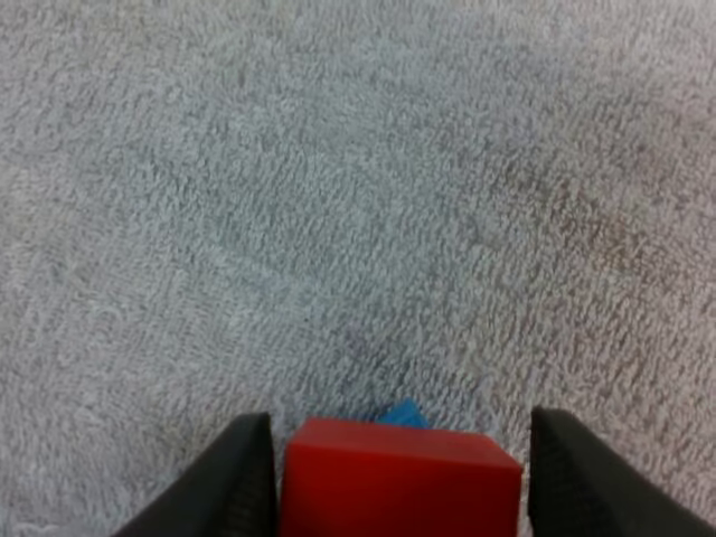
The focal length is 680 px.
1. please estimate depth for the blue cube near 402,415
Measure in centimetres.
~17.1 cm
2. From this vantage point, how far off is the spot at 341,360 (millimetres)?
~175 mm
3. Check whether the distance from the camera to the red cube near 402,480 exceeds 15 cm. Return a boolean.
false
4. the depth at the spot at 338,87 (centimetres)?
~18.0 cm
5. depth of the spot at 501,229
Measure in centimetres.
~17.9 cm
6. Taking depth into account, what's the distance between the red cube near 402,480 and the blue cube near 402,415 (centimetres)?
~6.5 cm
